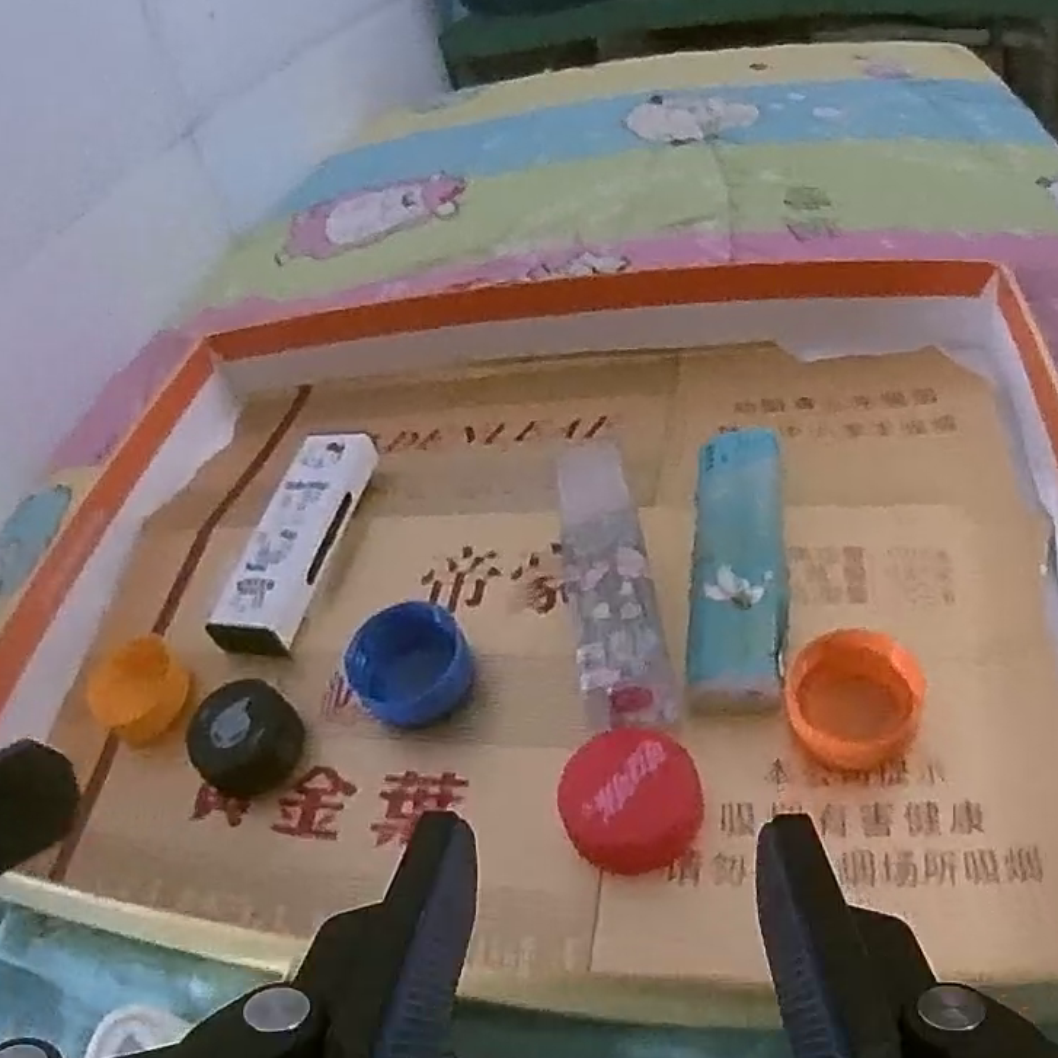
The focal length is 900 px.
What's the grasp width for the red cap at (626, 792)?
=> Side to side, the width of the red cap at (626, 792) is about 2.9 cm.
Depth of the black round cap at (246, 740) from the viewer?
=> The black round cap at (246, 740) lies at roughly 20.2 cm from the camera.
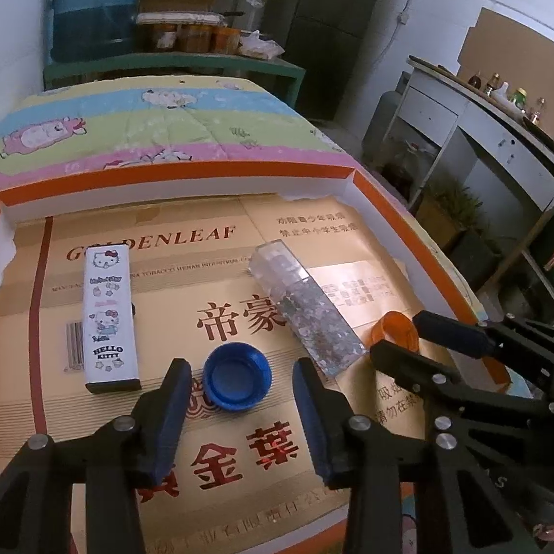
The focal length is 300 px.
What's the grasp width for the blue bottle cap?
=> Side to side, the width of the blue bottle cap is about 3.0 cm.
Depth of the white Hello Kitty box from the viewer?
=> The white Hello Kitty box lies at roughly 12.4 cm from the camera.
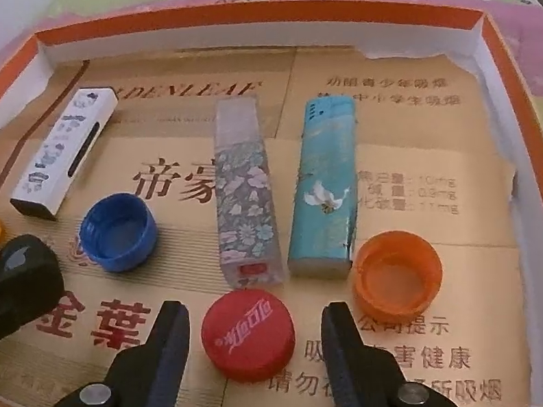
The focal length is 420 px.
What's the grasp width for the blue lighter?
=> Side to side, the width of the blue lighter is about 2.2 cm.
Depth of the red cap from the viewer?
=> The red cap lies at roughly 12.4 cm from the camera.
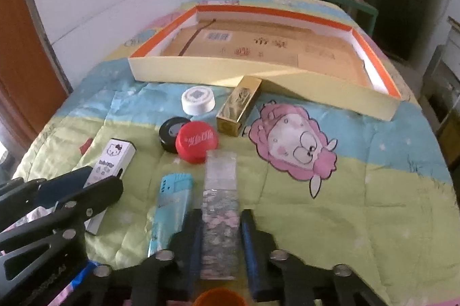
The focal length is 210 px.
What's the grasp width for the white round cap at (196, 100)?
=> Side to side, the width of the white round cap at (196, 100) is about 2.9 cm.
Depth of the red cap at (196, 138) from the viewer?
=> The red cap at (196, 138) lies at roughly 14.2 cm from the camera.
